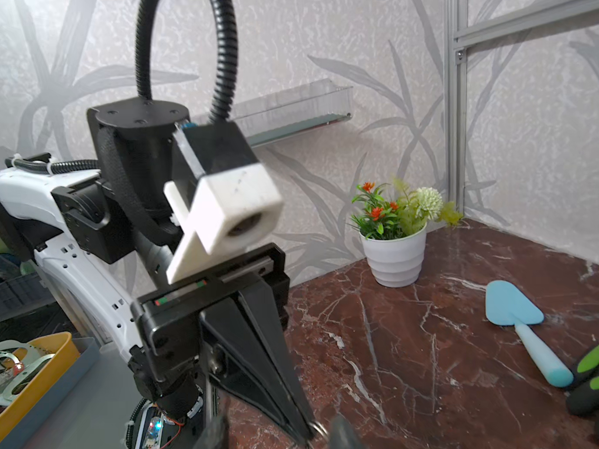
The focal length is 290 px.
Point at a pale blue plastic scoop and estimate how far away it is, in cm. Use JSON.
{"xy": [509, 310], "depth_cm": 47.2}
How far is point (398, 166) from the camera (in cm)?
76.9
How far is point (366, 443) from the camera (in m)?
0.38
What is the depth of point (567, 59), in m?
0.50
